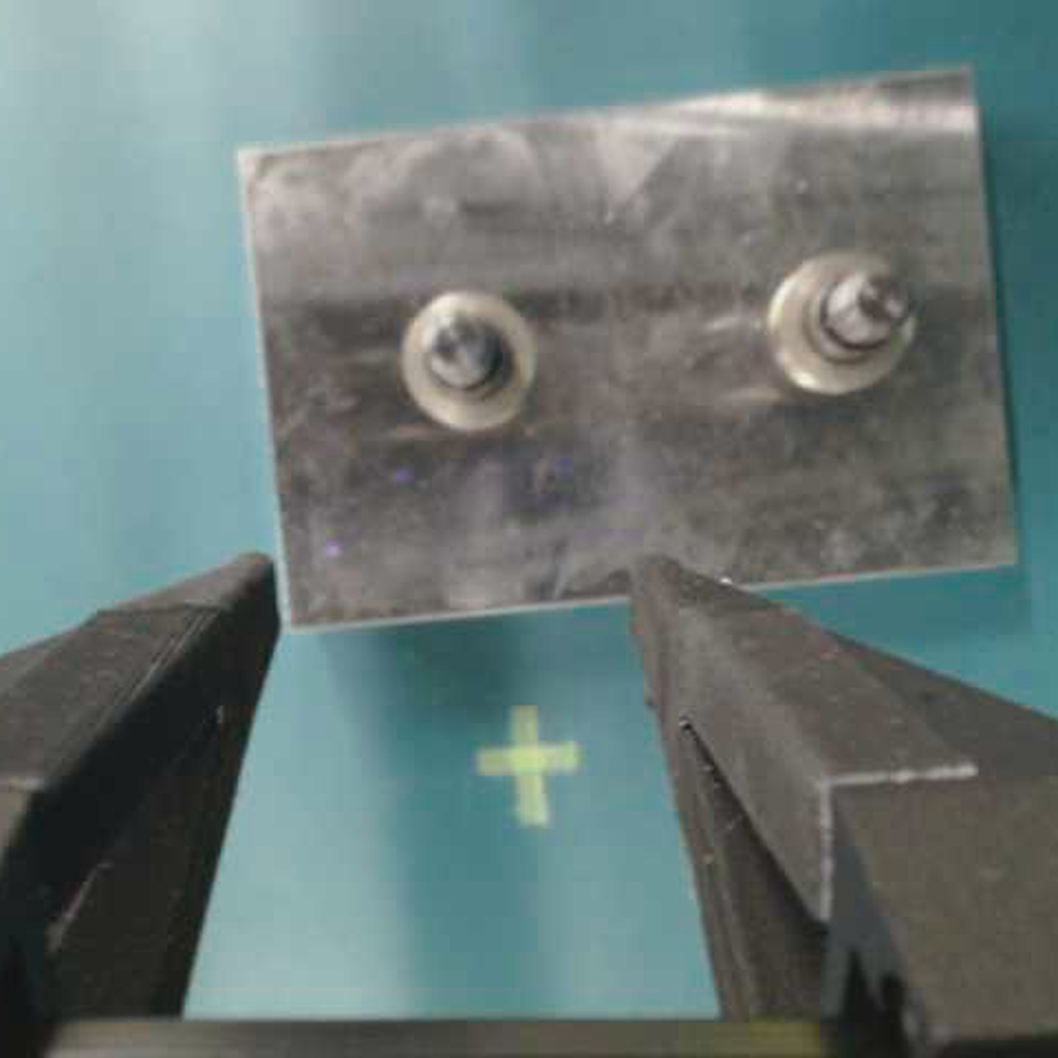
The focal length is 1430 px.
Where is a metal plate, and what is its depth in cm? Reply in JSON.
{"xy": [640, 230], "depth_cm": 29.2}
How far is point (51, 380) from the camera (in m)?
0.323
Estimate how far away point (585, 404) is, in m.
0.294
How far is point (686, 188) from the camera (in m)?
0.291
